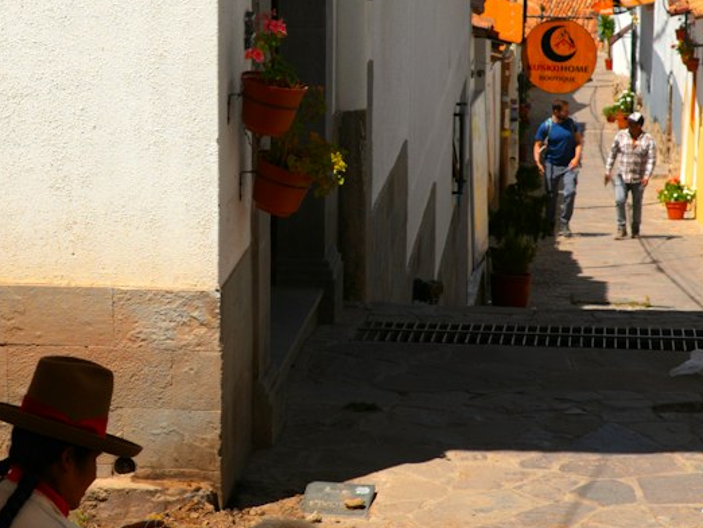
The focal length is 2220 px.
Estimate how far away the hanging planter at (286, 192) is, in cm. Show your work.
Edges: (253, 175), (308, 195)
Physical size: about 23.5 cm
Size in the image = sqrt((308 - 253)^2 + (195 - 175)^2) = 59 px
Depth = focal length * physical size / size in the image = 2220 * 23.5 / 59 = 884.2 cm
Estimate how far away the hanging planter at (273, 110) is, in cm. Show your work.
Edges: (241, 95), (304, 94)
Physical size: about 24.9 cm
Size in the image = sqrt((304 - 241)^2 + (95 - 94)^2) = 63 px
Depth = focal length * physical size / size in the image = 2220 * 24.9 / 63 = 877.4 cm
